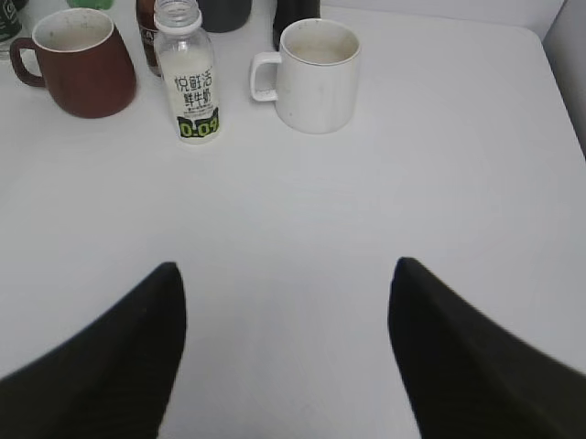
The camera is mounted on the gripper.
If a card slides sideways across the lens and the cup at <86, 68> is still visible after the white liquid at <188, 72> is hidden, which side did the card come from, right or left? right
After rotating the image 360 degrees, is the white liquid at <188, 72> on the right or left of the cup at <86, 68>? right
